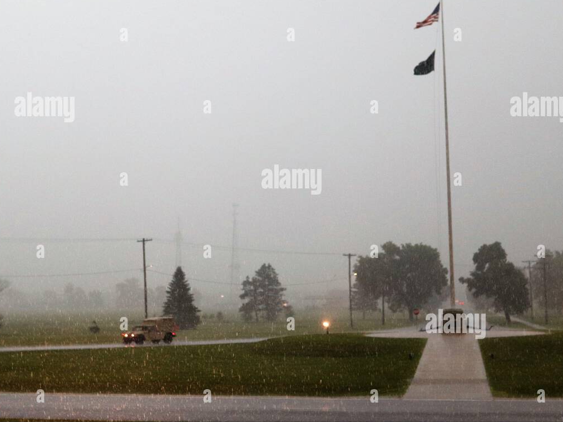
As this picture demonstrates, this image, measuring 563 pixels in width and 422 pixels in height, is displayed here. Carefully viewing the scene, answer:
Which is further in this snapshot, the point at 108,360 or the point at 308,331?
the point at 308,331

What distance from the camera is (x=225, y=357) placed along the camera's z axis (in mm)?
30828

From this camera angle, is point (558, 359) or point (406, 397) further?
point (558, 359)

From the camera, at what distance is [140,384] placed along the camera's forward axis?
71.8 feet

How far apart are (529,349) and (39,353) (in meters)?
21.6

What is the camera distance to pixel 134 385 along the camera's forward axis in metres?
21.8

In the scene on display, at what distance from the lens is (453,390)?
1884 centimetres

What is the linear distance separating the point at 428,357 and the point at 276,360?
620 centimetres

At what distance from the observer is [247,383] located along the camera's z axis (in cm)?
2179

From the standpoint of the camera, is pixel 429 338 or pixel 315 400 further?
pixel 429 338

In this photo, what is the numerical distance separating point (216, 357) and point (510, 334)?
14774 mm

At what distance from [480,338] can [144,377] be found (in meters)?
15.9

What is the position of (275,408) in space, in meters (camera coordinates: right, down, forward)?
(-0.13, 4.30, 16.33)

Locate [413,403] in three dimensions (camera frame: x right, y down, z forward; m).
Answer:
(2.95, 4.31, 16.74)

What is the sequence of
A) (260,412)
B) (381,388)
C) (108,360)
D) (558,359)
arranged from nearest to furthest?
(260,412), (381,388), (558,359), (108,360)

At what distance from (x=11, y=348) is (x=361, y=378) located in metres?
26.5

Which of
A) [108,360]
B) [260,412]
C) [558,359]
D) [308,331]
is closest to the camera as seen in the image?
[260,412]

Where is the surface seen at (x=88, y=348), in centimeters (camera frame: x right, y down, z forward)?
(-999, 715, 3900)

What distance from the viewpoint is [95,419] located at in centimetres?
1494

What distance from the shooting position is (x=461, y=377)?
70.1 feet

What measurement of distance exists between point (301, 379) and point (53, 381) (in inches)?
302

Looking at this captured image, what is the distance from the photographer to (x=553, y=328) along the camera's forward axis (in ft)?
239

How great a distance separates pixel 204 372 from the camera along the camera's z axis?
81.9 feet
